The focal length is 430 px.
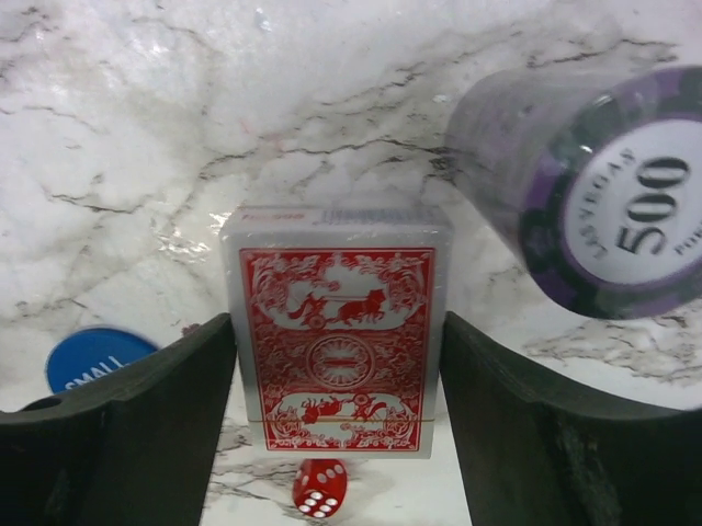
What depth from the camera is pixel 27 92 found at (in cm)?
12.0

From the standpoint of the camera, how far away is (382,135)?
0.125 m

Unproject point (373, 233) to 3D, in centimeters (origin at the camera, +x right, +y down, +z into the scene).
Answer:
(0.5, -0.9, 11.7)

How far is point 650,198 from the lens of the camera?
0.063 metres

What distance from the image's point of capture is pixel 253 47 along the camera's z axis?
4.53 inches

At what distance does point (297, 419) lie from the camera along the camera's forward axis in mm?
144

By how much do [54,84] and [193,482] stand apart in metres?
0.115

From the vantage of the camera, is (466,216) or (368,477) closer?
(466,216)

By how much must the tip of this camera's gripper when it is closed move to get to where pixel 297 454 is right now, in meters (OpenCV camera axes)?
(-0.014, 0.047, 0.002)

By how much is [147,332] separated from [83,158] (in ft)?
0.208

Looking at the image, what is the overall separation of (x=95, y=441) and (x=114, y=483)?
0.036 feet

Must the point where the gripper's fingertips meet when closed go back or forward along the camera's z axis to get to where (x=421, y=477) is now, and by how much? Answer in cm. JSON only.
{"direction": "forward", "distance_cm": 3.8}

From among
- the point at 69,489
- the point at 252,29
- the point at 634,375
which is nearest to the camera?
the point at 69,489

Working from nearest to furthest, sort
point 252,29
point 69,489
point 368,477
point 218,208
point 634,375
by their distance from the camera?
point 69,489 < point 252,29 < point 218,208 < point 634,375 < point 368,477

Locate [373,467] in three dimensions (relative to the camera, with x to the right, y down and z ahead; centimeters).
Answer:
(0.8, 8.7, 18.5)

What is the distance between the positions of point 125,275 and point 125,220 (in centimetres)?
2.0

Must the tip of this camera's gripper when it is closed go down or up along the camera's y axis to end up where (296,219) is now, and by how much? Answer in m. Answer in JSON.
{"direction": "up", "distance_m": 0.033}

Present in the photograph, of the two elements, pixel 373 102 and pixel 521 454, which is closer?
pixel 521 454

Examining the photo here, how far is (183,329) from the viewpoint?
0.155 m

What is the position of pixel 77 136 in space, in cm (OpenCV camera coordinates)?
(-8.2, -3.8, 12.6)

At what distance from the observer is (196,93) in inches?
4.73

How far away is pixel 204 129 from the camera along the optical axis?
4.90 inches

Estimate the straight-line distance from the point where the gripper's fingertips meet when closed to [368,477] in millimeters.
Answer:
84

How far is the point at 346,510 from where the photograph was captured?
0.649 ft

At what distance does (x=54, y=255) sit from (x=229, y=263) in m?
0.070

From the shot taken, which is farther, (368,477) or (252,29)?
(368,477)

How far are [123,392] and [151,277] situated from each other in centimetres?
7.2
